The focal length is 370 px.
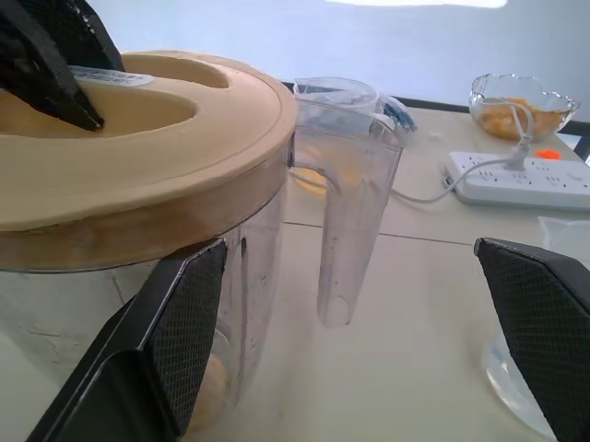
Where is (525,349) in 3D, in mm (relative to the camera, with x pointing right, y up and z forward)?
(50, -27, 76)

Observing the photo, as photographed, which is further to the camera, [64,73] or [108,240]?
[64,73]

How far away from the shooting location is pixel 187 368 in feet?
0.23

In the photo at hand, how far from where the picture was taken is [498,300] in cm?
9.0

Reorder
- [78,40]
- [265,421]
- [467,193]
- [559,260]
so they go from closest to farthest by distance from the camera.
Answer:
[559,260] → [78,40] → [265,421] → [467,193]

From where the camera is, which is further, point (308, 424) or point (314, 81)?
point (314, 81)

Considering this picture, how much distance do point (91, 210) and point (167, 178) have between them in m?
0.02

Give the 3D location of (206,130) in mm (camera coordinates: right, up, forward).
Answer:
(-26, 28, 111)

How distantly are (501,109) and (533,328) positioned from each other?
0.58 m

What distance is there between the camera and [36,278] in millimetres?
89

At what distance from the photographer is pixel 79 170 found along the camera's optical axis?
0.09 metres

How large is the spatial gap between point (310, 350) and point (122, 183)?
196 millimetres

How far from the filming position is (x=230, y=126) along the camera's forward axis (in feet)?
0.38

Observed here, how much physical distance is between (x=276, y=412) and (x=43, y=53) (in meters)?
0.21

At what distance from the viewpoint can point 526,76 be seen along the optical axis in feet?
2.42

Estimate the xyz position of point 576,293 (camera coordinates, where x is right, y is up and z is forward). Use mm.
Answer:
(52, -13, 65)

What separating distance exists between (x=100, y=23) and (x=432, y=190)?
1.220 ft

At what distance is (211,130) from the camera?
0.365ft

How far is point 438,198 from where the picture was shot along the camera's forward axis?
40.4cm

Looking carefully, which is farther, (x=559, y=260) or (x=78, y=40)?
(x=78, y=40)

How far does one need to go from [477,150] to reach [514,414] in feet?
1.25

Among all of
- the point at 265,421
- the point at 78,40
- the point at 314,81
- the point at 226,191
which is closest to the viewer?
the point at 226,191

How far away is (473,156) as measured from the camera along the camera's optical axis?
0.45 meters
